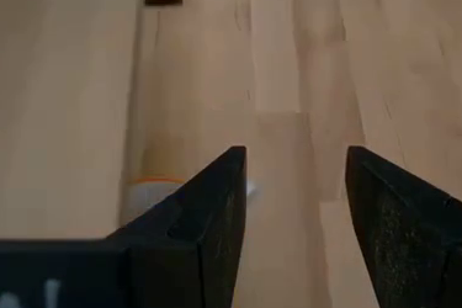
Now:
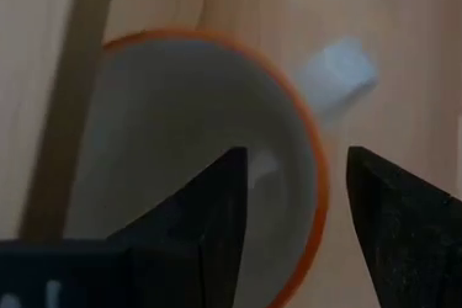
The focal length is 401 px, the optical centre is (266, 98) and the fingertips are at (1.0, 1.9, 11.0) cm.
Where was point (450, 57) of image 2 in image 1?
[308, 166]
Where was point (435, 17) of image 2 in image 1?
[295, 142]
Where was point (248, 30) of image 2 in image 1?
[177, 165]
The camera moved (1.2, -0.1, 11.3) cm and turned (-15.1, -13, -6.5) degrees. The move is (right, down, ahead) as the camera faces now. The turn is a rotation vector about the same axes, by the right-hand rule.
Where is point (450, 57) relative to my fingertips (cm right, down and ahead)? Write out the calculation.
Match in image 1: (308, 166)
Lens distortion: small
With the camera's turn undone = (308, 166) rotated by (15.1, 13, 6.5) degrees = (401, 70)
Disparity in x = 401 − 450 = -49 px
Pixels from centre = 401 − 266 = 135 px
Depth = (focal length × move right − pixels from centre × move ahead) ÷ disparity = (401 × 1.2 − 135 × 11.3) ÷ (-49) = (481.2 − 1525.5) ÷ (-49) = -1044.3 ÷ (-49) = 21.3 cm
Right of the camera = (x − centre x) × depth ÷ focal length = (450 − 266) × 21.3 ÷ 401 = 9.8 cm
Down from the camera = (y − centre y) × depth ÷ focal length = (57 − 98) × 21.3 ÷ 401 = -2.2 cm
From the fingertips = (right, down, depth) − fingertips = (9.8, -2.2, 21.3) − (1.0, 1.9, 11.0) = (8.8, -4.1, 10.3) cm
Between the fingers? no
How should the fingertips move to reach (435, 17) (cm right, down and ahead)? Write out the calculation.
Match in image 1: (295, 142)
Lens distortion: small
With the camera's turn undone = (295, 142) rotated by (15.1, 13, 6.5) degrees = (391, 44)
Disparity in x = 391 − 435 = -44 px
Pixels from centre = 391 − 266 = 125 px
Depth = (focal length × move right − pixels from centre × move ahead) ÷ disparity = (401 × 1.2 − 125 × 11.3) ÷ (-44) = (481.2 − 1412.5) ÷ (-44) = -931.3 ÷ (-44) = 21.2 cm
Right of the camera = (x − centre x) × depth ÷ focal length = (435 − 266) × 21.2 ÷ 401 = 8.9 cm
Down from the camera = (y − centre y) × depth ÷ focal length = (17 − 98) × 21.2 ÷ 401 = -4.3 cm
From the fingertips = (right, down, depth) − fingertips = (8.9, -4.3, 21.2) − (1.0, 1.9, 11.0) = (7.9, -6.2, 10.2) cm
Between the fingers? no
